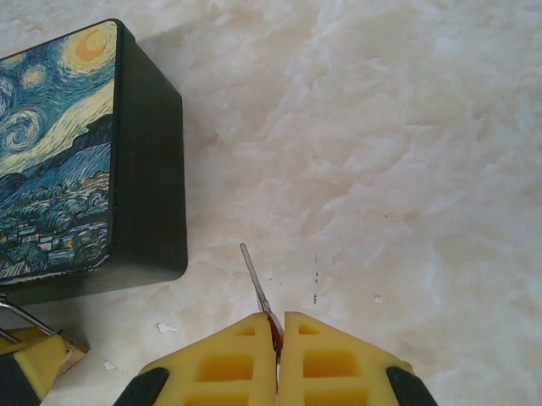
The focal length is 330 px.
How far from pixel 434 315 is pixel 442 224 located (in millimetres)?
58

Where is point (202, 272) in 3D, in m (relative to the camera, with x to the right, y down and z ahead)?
(-0.051, 0.050, 0.249)

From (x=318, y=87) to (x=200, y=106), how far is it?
0.105m

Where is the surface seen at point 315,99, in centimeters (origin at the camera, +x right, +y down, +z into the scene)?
(3.6, -8.6, 26.7)

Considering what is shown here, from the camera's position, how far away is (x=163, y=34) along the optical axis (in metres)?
0.338

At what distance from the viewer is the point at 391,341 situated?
0.663ft

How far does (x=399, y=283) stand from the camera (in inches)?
8.30

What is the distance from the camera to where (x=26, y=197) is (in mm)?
199

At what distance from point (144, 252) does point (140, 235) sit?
0.037 feet

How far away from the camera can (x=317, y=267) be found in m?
0.228

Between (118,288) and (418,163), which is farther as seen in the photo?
(118,288)

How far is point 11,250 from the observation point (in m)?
0.191

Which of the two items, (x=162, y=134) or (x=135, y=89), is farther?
(x=162, y=134)

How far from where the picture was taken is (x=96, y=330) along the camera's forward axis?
25.9cm

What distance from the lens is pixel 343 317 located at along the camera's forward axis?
0.701ft

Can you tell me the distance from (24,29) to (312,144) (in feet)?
1.343

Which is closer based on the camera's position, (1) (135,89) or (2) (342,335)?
(2) (342,335)
